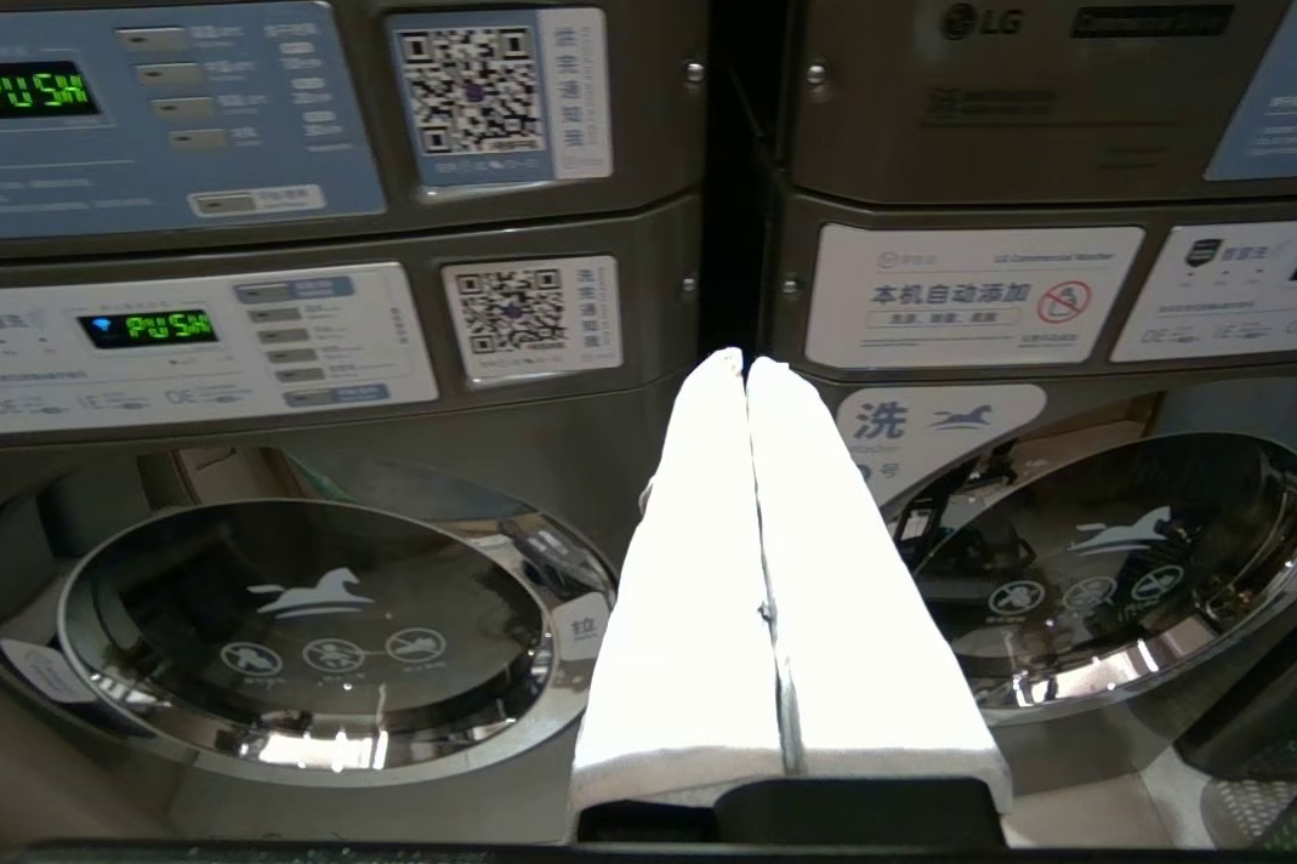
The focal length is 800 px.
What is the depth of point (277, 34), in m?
0.36
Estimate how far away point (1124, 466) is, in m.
0.68
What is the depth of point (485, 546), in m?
0.67
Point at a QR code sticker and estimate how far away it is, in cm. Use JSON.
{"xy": [468, 64], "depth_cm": 38.9}
